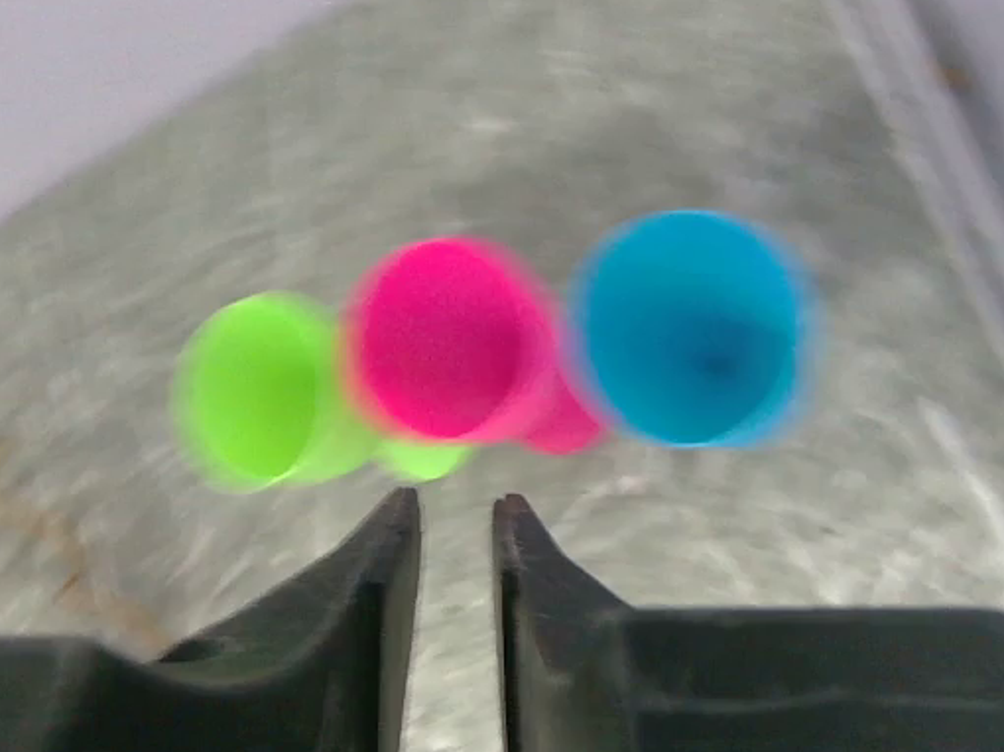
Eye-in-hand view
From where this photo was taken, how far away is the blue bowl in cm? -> 30.8 centimetres.
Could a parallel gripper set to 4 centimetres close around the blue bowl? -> No.
